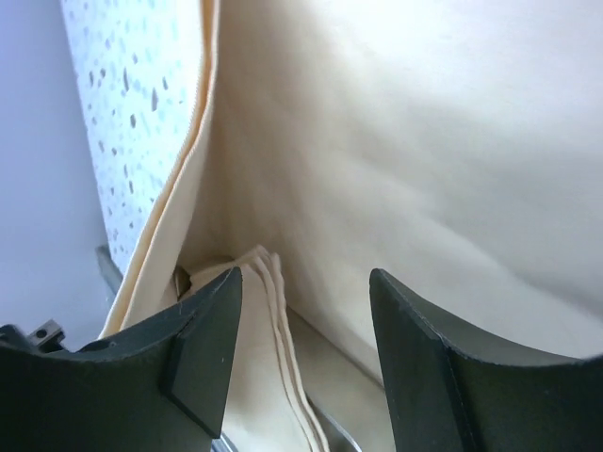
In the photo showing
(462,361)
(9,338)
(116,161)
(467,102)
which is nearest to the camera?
(462,361)

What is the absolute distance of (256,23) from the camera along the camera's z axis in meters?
0.218

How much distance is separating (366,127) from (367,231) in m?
0.055

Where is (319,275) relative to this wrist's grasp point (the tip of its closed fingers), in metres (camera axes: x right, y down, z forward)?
(0.009, 0.011, 0.097)

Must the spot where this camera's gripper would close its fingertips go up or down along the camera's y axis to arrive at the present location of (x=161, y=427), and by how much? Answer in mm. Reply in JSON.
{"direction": "down", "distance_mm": 20}

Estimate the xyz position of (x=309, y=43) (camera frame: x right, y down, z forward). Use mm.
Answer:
(0, -98, 192)

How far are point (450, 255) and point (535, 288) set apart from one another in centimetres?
3.6

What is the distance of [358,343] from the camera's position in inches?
9.34

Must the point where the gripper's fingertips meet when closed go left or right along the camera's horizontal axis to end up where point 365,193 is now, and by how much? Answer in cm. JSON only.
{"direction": "right", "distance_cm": 3.1}

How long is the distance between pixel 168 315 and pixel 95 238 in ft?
2.731

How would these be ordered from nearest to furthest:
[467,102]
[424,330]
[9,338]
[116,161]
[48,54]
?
[424,330] < [467,102] < [9,338] < [116,161] < [48,54]

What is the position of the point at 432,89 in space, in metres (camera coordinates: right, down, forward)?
(0.051, -0.058, 0.151)

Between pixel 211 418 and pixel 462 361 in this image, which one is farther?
pixel 211 418

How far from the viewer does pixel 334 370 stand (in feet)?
0.788

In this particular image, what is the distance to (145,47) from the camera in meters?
0.344

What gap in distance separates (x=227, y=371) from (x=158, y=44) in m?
0.310

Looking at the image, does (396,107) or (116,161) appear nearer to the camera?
(396,107)

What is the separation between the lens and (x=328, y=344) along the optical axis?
10.20 inches

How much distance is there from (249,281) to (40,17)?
0.603m

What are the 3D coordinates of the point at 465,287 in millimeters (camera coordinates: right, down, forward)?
(71, 25, 168)

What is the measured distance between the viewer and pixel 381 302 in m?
0.128

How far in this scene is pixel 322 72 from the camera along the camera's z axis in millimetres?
191

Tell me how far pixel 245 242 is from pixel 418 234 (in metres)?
0.168

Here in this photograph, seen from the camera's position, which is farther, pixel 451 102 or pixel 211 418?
pixel 451 102

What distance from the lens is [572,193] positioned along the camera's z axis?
0.126 m

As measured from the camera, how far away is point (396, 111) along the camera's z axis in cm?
16.6

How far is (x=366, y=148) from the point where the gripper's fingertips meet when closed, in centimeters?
7.6
